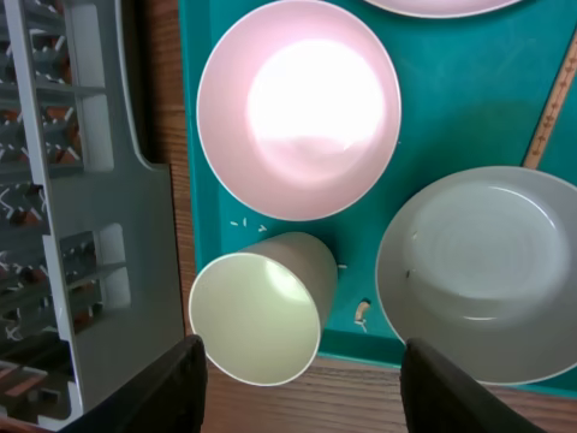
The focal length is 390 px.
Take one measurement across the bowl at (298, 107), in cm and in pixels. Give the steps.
Actual size ≈ 11.8 cm
Opposite edges: (197, 110), (399, 110)
Size in pixels = 399 − 197 = 202 px
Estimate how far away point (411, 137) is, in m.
0.243
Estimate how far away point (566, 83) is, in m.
0.210
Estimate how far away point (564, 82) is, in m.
0.210
